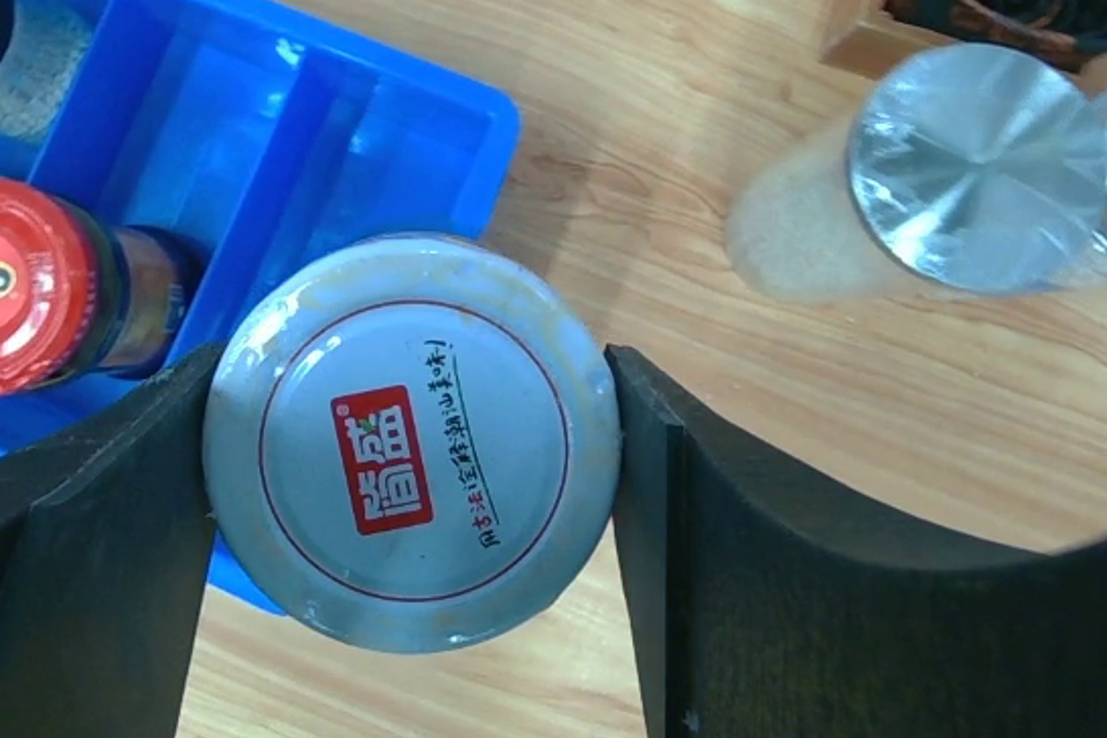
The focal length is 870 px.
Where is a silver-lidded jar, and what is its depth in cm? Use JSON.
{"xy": [937, 197], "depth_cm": 23.2}
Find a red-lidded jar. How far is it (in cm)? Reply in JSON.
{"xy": [29, 294], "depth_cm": 25.6}
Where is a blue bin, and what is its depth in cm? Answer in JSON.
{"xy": [327, 163], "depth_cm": 39.7}
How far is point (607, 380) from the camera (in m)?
0.126
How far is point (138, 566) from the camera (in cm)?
10.1
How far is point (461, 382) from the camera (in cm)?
12.2
